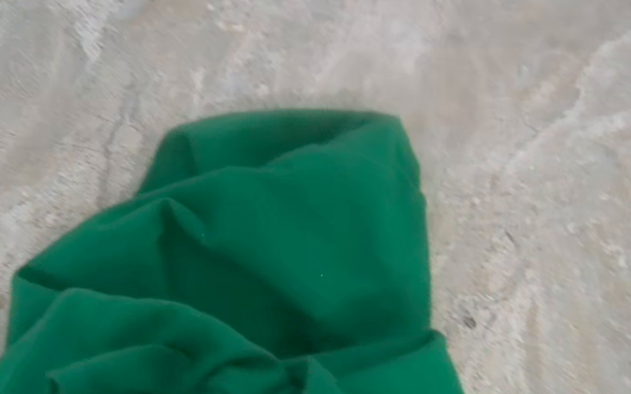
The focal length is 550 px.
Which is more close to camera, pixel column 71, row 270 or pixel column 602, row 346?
pixel column 71, row 270

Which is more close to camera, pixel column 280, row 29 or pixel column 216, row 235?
pixel column 216, row 235

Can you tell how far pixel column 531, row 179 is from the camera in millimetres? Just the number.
255

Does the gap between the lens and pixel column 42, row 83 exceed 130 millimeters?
Yes

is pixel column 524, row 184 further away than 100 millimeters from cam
Yes

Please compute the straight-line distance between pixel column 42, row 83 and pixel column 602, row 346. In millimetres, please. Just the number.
262

